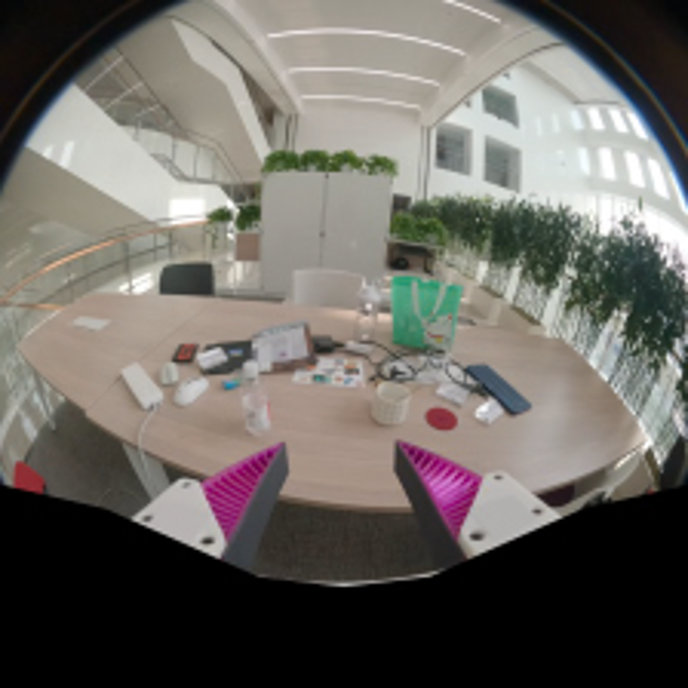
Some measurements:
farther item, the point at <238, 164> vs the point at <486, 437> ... point at <238, 164>
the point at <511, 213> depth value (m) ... 2.69
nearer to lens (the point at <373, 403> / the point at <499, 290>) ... point at <373, 403>
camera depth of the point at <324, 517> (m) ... 1.25
